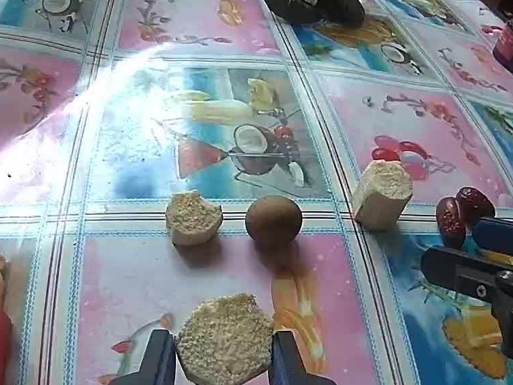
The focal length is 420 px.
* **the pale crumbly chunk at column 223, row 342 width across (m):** 0.029
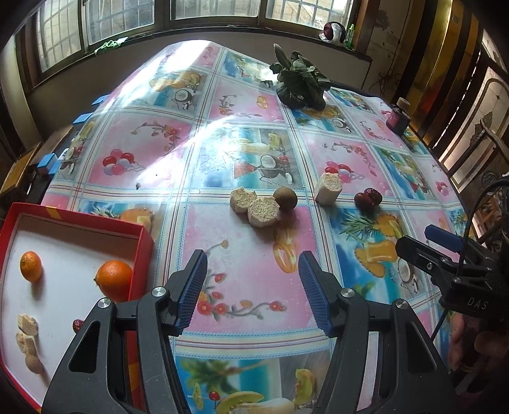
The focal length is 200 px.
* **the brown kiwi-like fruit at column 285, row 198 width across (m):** 0.021
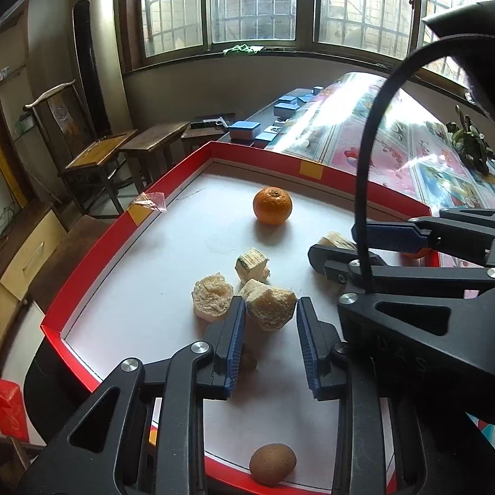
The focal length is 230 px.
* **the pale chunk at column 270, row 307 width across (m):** 0.026
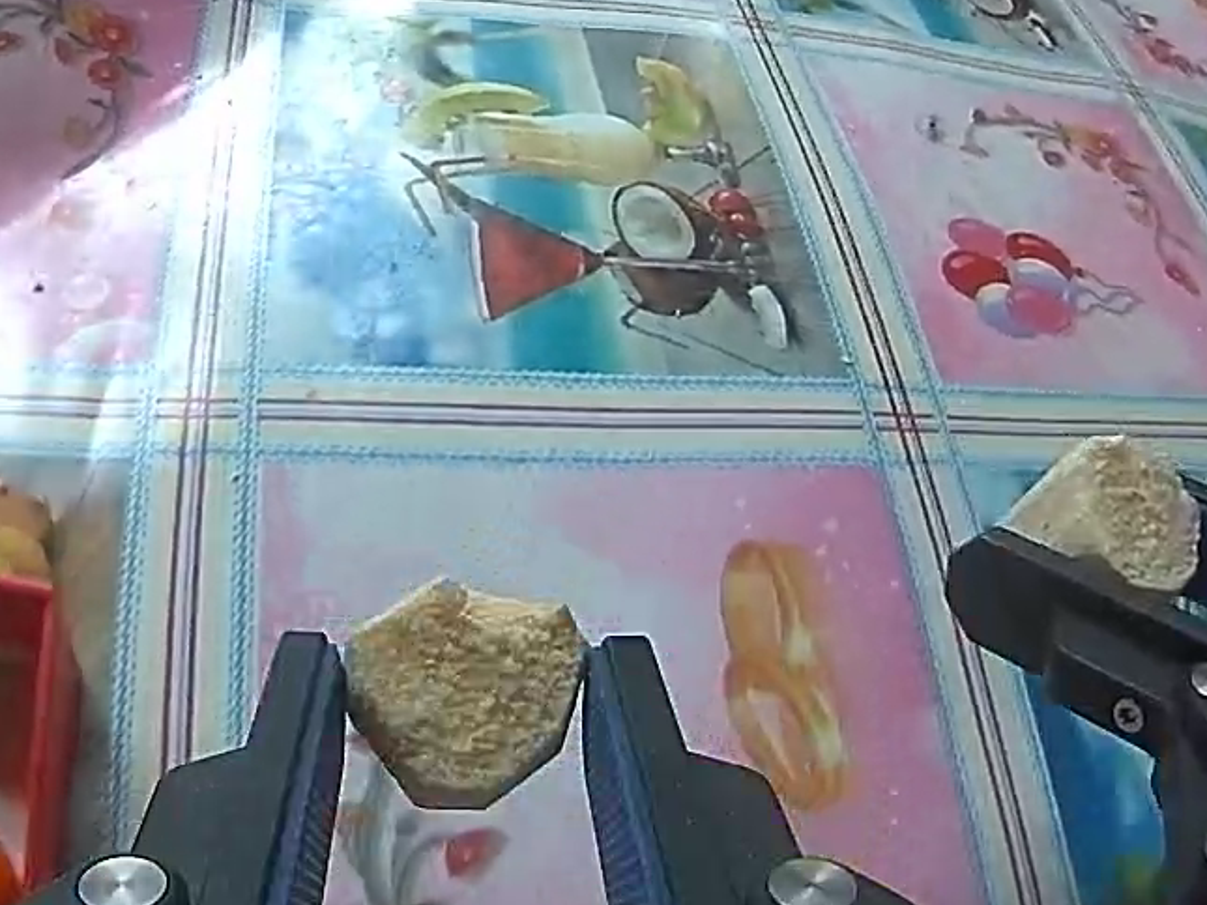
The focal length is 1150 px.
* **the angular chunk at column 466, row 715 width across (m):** 0.023
